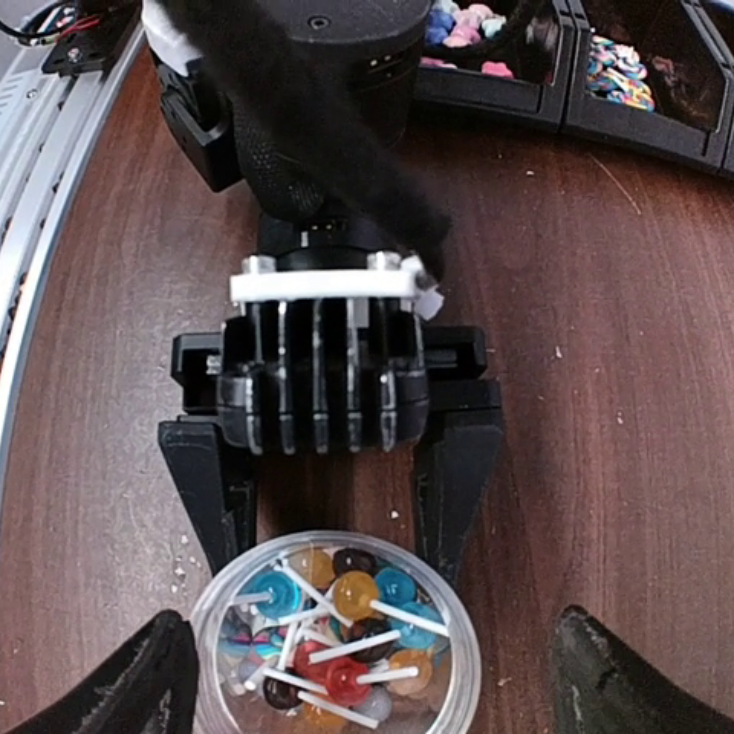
What advance is still needed to bring the fingertips level with the black three-part tray at pixel x=725, y=57 (m)?

0.255

In tool terms, how much left/right and up/down until the tool tip points at the black three-part tray at pixel x=725, y=57 (m)?

right: 0.246, up: 0.179

